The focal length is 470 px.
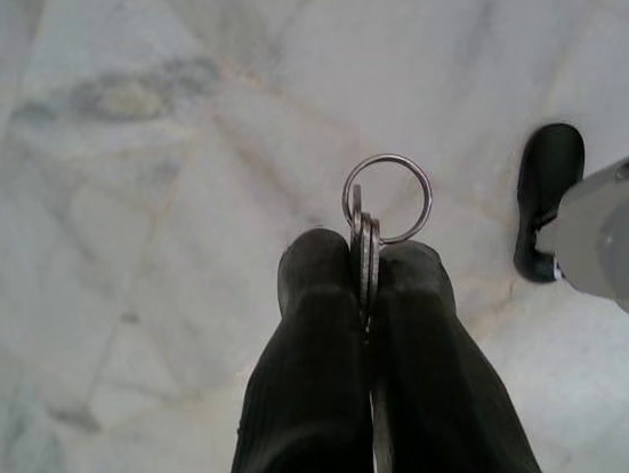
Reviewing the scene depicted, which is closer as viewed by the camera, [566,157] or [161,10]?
[566,157]

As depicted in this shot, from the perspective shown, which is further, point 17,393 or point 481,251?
point 17,393

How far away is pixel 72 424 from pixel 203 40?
0.706m

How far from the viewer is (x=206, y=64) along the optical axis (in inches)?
25.70

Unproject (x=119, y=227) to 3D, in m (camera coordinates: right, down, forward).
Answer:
(-0.304, -0.013, 0.723)

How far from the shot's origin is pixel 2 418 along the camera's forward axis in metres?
0.880

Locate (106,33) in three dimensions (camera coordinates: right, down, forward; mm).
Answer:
(-306, -298, 686)

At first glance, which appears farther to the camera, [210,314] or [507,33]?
[210,314]

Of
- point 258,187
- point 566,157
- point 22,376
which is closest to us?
point 566,157

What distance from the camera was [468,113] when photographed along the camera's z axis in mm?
583

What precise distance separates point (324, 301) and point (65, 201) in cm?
79.1

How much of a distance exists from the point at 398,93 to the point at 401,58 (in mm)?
43

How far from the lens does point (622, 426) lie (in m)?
0.604

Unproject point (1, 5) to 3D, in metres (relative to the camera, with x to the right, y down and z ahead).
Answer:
(-0.500, -0.370, 0.751)

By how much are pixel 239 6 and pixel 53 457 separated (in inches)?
33.70

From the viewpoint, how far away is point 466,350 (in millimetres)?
64

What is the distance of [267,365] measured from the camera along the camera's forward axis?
0.067 metres

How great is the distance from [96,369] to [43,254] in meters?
0.217

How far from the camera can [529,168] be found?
21.99 inches

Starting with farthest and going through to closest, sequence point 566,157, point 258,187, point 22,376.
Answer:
point 22,376 → point 258,187 → point 566,157

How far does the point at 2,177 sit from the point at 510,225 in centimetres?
83.5

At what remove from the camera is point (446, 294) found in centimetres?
7.8

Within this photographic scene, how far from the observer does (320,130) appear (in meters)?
0.622
